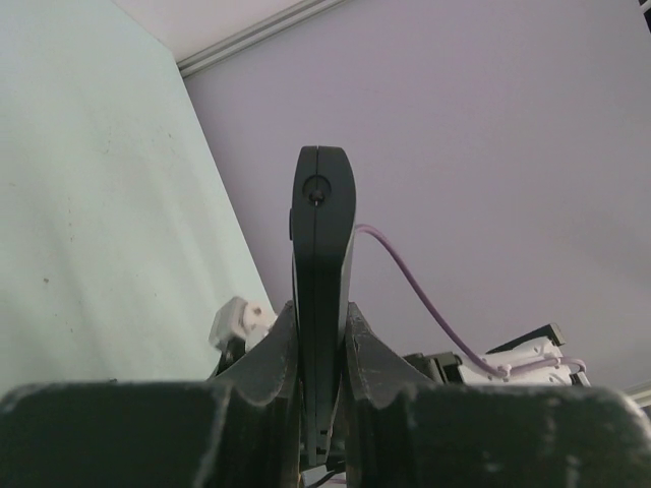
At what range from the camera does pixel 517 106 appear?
2.690ft

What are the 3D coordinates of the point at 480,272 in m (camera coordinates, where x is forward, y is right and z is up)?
(0.850, 0.325, -0.055)

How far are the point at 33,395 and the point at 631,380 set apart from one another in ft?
3.492

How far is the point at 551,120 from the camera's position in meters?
0.813

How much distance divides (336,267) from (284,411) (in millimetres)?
32

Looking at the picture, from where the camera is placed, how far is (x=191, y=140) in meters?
0.768

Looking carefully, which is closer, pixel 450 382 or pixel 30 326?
pixel 30 326

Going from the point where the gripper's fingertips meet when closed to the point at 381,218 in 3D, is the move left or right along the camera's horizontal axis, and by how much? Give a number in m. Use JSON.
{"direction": "right", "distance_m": 0.117}

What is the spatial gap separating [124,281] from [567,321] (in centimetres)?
84.0

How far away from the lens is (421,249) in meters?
0.863

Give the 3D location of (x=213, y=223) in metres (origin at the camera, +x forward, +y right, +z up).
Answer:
(0.722, -0.211, 0.044)

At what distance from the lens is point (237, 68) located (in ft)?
2.926

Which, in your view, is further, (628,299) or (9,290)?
(628,299)

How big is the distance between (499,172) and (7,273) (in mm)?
825

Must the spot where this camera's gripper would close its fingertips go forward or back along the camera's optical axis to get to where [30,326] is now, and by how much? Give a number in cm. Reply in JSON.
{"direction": "forward", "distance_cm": 15.0}

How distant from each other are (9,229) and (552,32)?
0.963 metres

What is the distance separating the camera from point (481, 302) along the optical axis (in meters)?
0.854

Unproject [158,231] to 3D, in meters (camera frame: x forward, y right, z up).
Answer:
(0.531, -0.229, 0.021)

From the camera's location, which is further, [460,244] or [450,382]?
[460,244]

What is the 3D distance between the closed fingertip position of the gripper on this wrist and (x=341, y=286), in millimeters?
60

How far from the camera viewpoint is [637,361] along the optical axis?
821mm

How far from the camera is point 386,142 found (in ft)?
2.818

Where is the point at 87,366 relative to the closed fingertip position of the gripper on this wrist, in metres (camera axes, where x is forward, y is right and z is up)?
(0.187, -0.204, -0.084)

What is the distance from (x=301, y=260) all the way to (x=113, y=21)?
735 millimetres

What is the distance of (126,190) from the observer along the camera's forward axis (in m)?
0.496

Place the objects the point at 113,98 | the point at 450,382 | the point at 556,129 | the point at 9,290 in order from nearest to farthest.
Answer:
the point at 9,290 → the point at 450,382 → the point at 113,98 → the point at 556,129

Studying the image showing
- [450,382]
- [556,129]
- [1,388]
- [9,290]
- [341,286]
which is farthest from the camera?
[556,129]
